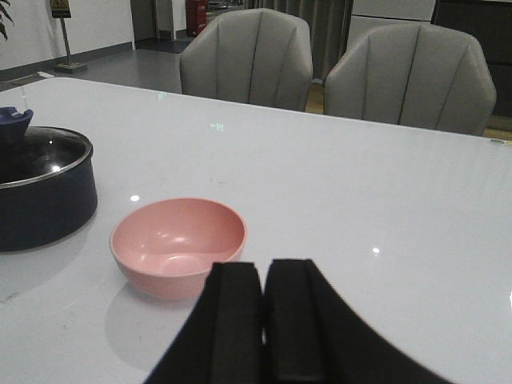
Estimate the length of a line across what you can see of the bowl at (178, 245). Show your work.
Physical size ≈ 13.1 cm
Edge pixels: (130, 283), (221, 203)
Size in pixels = √((221 - 130)² + (283 - 203)²) = 121 px
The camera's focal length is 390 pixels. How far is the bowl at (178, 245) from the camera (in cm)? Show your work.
Distance from the camera = focal length × physical size / size in pixels = 390 × 13.1 / 121 = 42.2 cm
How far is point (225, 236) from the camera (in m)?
0.441
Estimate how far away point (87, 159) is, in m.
0.469
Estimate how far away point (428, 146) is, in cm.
76.2
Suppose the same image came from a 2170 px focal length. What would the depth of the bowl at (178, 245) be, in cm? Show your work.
Distance from the camera = focal length × physical size / size in pixels = 2170 × 13.1 / 121 = 234.9 cm
